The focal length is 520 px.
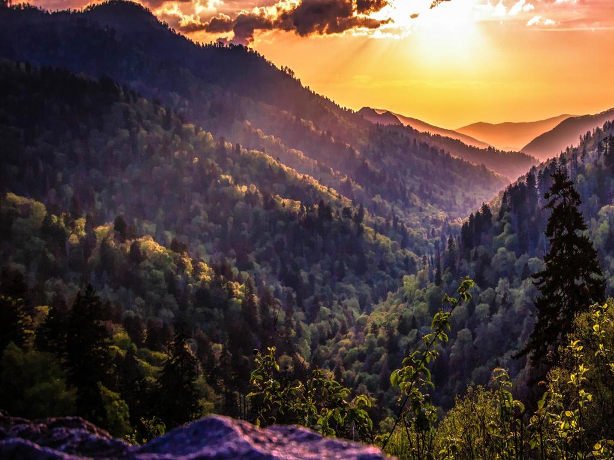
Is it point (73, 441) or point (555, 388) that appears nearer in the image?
point (73, 441)

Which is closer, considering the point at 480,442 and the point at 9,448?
the point at 9,448

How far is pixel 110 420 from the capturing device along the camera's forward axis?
6297cm

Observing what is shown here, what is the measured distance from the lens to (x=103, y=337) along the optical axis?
188 ft

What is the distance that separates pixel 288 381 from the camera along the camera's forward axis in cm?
1468

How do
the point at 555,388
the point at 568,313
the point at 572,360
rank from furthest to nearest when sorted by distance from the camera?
the point at 568,313
the point at 572,360
the point at 555,388

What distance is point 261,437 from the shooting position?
5.84m

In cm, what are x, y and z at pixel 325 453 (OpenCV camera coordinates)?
(20, 241, 563)

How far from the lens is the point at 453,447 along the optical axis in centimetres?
1330

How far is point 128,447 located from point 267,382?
5.74 metres

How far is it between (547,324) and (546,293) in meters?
2.34

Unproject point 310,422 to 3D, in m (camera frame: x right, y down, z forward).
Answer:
(0.07, 3.97, 10.73)

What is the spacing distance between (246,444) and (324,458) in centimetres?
84

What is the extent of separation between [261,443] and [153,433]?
2372 cm

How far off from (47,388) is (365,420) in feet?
206

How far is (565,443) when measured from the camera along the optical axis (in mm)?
10547

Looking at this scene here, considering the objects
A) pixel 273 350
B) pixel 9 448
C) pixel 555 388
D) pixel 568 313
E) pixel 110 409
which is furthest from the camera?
pixel 110 409

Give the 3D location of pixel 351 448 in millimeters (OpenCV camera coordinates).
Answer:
(474, 2352, 5605)

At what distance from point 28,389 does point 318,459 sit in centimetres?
6966

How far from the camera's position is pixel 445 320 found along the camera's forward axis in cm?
1050

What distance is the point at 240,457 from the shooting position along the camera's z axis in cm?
534

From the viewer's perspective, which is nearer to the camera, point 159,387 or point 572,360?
point 572,360

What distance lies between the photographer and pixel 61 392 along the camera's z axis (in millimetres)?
62188
